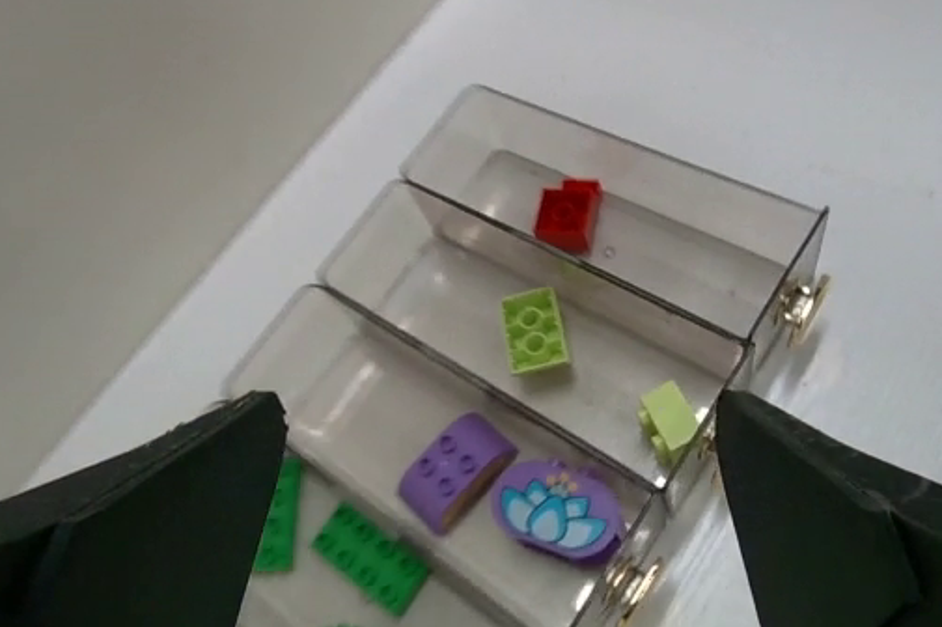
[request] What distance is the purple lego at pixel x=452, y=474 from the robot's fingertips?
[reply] The gap from the gripper tips to the purple lego at pixel x=452, y=474 is around 23.6 cm.
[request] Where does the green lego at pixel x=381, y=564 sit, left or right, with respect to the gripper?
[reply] Measured against the claw, the green lego at pixel x=381, y=564 lies left.
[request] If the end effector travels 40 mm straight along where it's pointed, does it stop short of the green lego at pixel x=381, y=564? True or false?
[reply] True.
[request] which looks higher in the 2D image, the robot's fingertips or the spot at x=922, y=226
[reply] In the 2D image, the spot at x=922, y=226 appears higher than the robot's fingertips.
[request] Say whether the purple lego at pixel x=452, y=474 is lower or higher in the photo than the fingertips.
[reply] The purple lego at pixel x=452, y=474 is lower in the photo.
